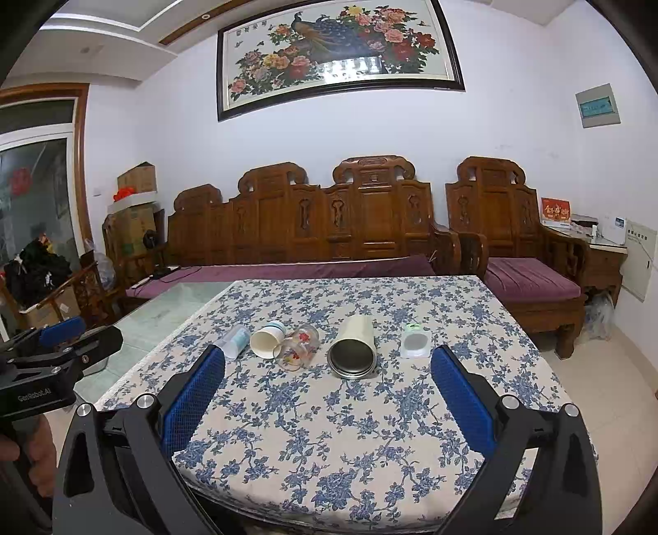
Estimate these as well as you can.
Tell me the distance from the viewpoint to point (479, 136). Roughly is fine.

126 cm

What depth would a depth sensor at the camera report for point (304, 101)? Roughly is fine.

144 cm

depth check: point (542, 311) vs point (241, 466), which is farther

point (542, 311)

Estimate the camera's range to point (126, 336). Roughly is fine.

66 cm

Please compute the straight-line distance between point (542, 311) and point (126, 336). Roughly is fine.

169 cm

